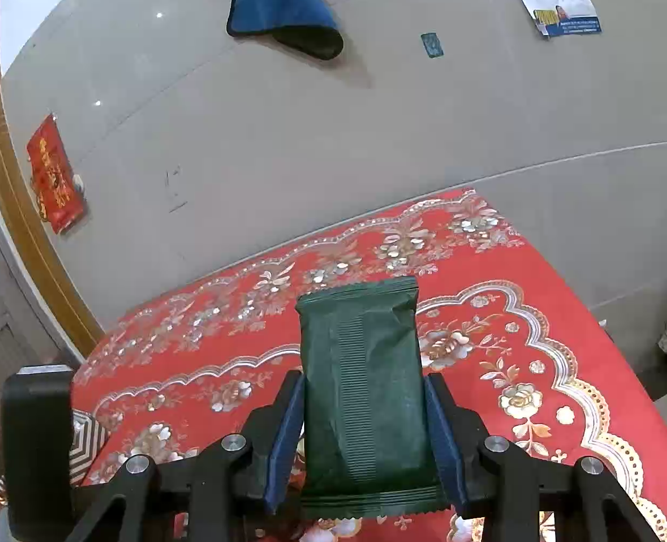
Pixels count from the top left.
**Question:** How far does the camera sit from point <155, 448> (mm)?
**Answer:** 256 millimeters

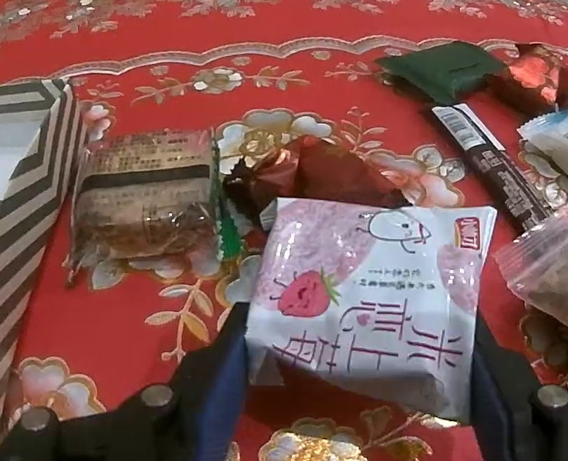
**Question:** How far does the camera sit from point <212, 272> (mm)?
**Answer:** 153 millimeters

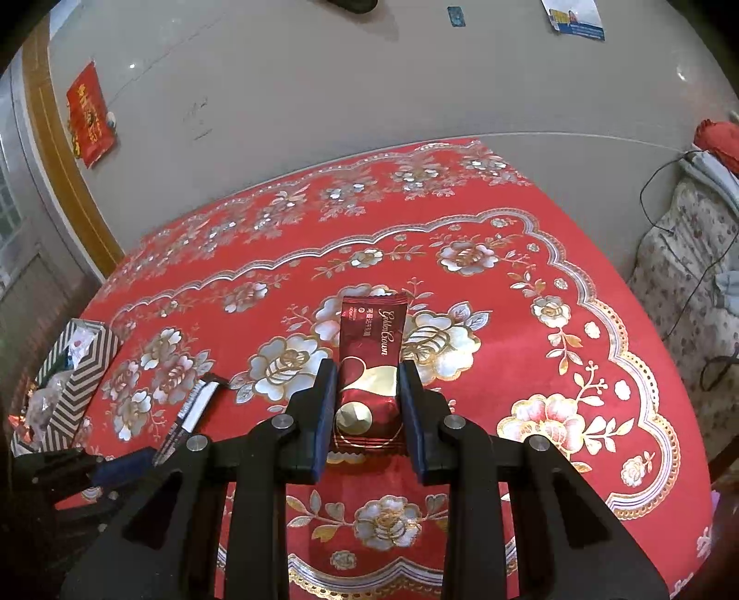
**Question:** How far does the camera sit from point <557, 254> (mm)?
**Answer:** 188 millimeters

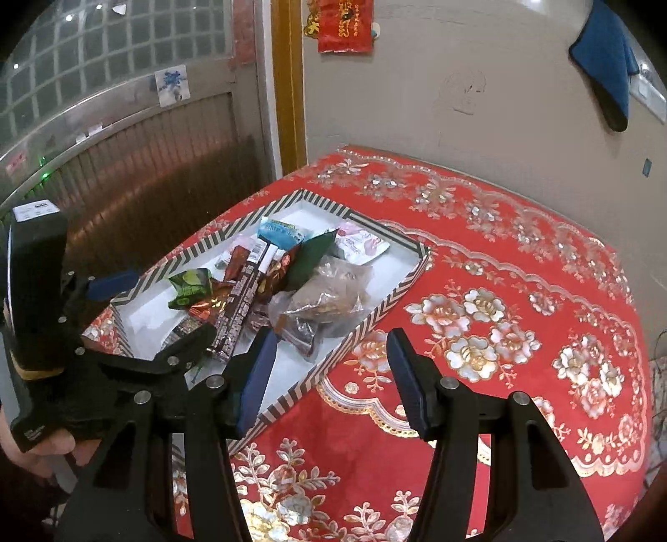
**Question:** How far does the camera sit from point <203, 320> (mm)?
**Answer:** 223 millimeters

